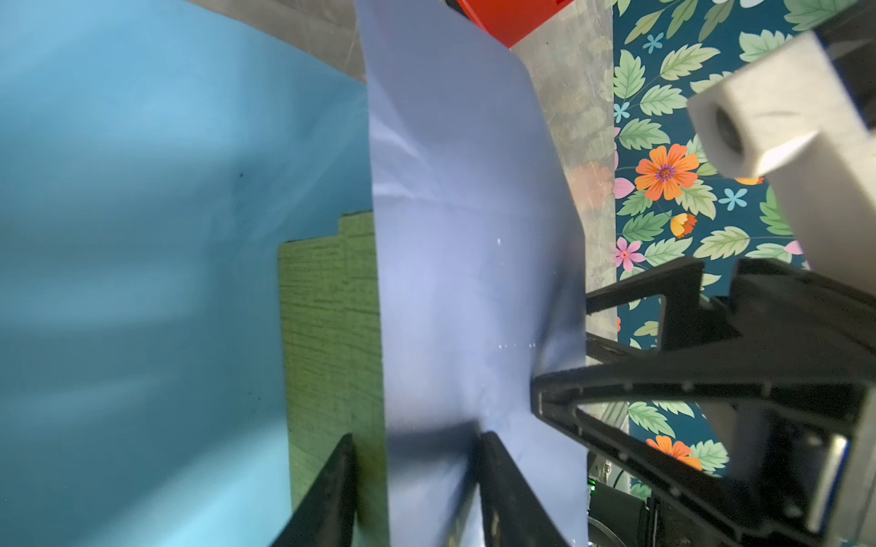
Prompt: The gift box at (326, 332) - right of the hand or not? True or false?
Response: False

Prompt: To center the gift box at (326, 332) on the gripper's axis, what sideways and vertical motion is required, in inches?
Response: 1.1 inches to the left, 1.3 inches up

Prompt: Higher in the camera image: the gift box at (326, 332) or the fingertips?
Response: The gift box at (326, 332)

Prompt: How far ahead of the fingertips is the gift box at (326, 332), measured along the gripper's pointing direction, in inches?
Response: Approx. 0.5 inches

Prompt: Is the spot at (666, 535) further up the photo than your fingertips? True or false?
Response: False

